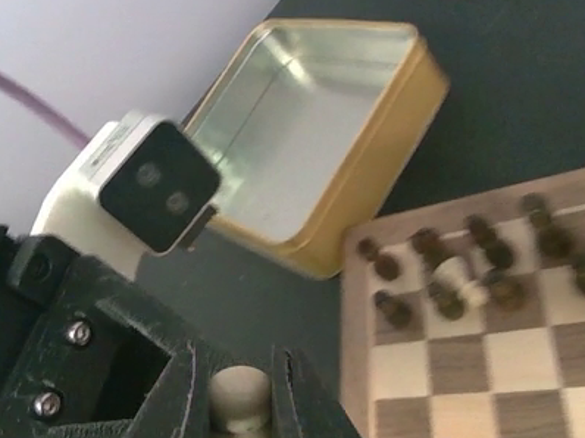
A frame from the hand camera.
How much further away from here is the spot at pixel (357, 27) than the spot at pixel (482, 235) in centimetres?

14.1

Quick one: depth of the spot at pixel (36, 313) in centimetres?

16.7

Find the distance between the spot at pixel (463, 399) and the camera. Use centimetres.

30.3

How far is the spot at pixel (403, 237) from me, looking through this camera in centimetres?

36.8

